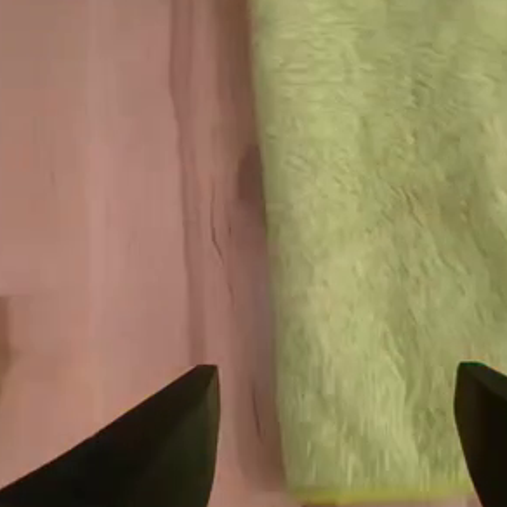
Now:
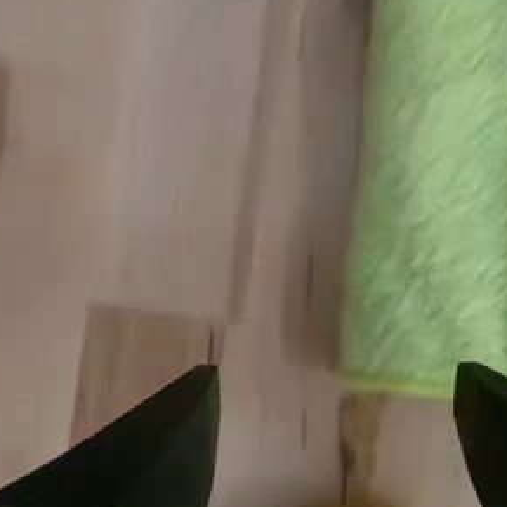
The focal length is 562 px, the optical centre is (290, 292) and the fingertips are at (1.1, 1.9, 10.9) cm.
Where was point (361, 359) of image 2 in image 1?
[299, 477]
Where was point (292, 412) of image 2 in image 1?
out of view
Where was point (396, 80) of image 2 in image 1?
[288, 259]
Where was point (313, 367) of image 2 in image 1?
[272, 490]
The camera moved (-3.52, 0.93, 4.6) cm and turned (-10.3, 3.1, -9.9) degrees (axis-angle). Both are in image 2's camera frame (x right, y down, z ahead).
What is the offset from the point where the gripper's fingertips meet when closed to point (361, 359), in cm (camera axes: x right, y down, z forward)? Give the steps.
In image 1: (299, 477)
Lens distortion: small
With the camera's turn undone = (299, 477) rotated by (10.3, -3.1, 9.9) degrees = (247, 367)
Shift in x = 247 - 361 = -114 px
Pixels from centre = 247 - 290 = -43 px
Depth = (focal length · move right - pixels from centre · move ahead) / shift = (562 · (-3.52) - (-43) · 4.6) / (-114) = (-1978.24 - (-197.8)) / (-114) = -1780.44 / (-114) = 15.6 cm
Right of the camera = (x - centre x) · depth / focal length = (361 - 290) · 15.6 / 562 = 2.0 cm
Down from the camera = (y - centre y) · depth / focal length = (359 - 292) · 15.6 / 562 = 1.9 cm
From the fingertips = (right, down, depth) - fingertips = (2.0, 1.9, 15.6) - (1.1, 1.9, 10.9) = (0.9, 0.0, 4.7) cm
Would the fingertips close on that exact spot? no
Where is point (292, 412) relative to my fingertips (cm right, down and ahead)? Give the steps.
In image 1: out of view, so can't triangulate
Depth by eye ≈ 16.0 cm
Right of the camera = (x - centre x) · depth / focal length = (292 - 290) · 16.0 / 562 = 0.1 cm
Down from the camera = (y - centre y) · depth / focal length = (412 - 292) · 16.0 / 562 = 3.4 cm
From the fingertips = (right, down, depth) - fingertips = (0.1, 3.4, 16.0) - (1.1, 1.9, 10.9) = (-1.0, 1.5, 5.1) cm
Would the fingertips close on that exact spot? no
